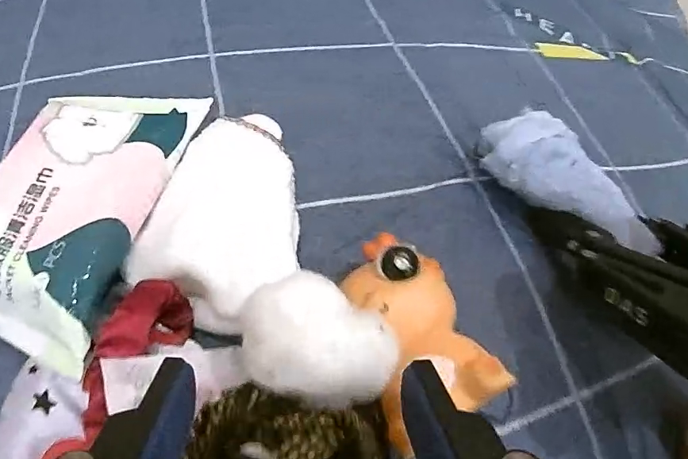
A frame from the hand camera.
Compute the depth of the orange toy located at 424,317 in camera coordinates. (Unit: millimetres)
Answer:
160 millimetres
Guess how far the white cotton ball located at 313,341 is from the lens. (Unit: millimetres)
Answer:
127 millimetres
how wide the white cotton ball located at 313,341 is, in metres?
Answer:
0.033 metres
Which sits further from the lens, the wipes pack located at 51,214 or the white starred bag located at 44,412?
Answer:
the wipes pack
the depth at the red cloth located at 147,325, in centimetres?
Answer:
15.7 centimetres
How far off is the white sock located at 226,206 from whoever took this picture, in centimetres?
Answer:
17.9 centimetres
